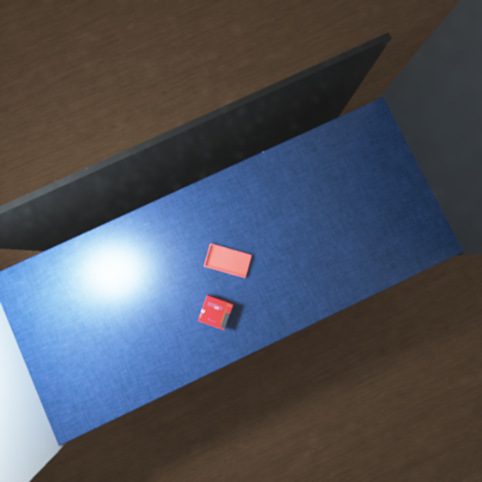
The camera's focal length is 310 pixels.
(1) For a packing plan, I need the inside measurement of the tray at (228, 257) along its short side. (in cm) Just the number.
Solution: 6.8
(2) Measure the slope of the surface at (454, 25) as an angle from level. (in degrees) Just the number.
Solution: 90
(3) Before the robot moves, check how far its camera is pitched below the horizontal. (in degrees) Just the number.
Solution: 86
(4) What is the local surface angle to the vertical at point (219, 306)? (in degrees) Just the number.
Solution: 90
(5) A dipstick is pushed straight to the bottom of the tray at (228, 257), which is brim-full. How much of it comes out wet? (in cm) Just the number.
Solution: 0.8
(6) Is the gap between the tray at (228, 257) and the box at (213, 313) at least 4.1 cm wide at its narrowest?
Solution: yes
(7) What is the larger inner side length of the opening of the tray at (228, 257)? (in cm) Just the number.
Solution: 12.8
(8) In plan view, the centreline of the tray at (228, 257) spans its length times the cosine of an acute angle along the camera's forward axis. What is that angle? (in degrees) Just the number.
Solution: 77
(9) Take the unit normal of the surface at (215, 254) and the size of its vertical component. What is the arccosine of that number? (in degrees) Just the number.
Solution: 0
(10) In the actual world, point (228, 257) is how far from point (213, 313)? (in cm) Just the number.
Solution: 17.7
